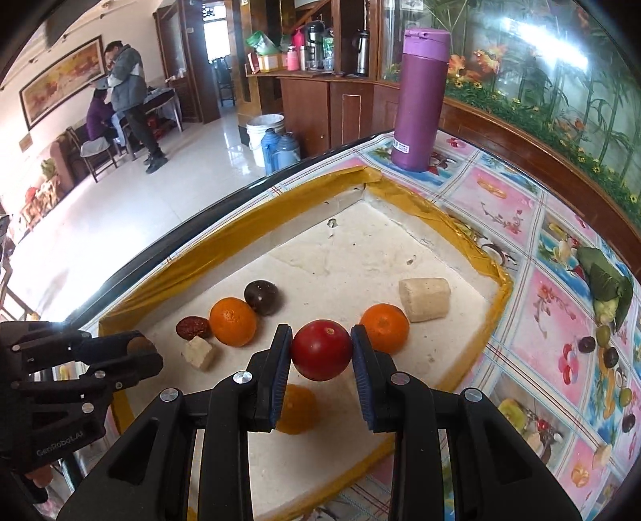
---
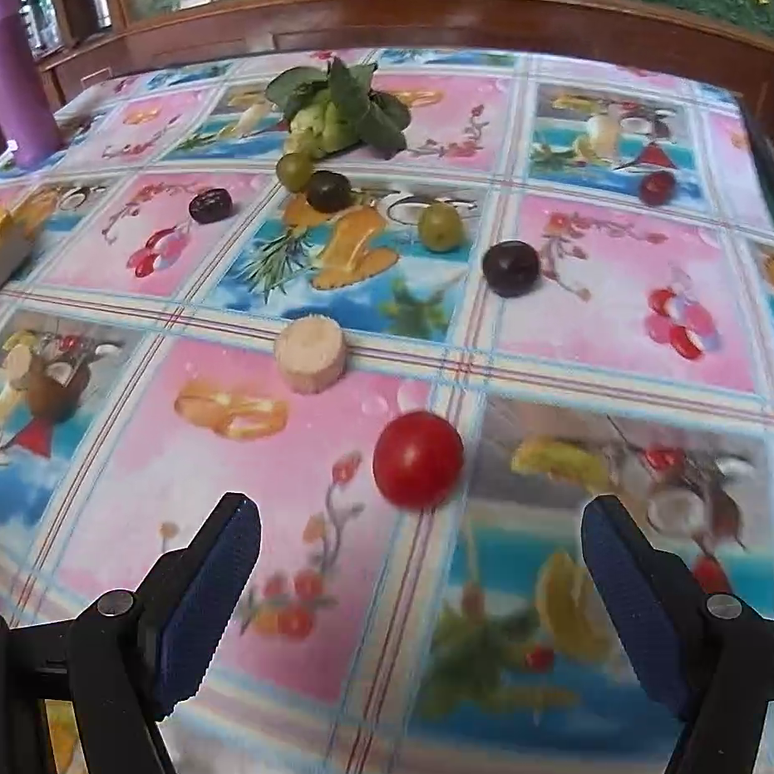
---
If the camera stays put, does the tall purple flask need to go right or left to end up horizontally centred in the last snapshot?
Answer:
right
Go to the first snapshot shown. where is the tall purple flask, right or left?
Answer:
right
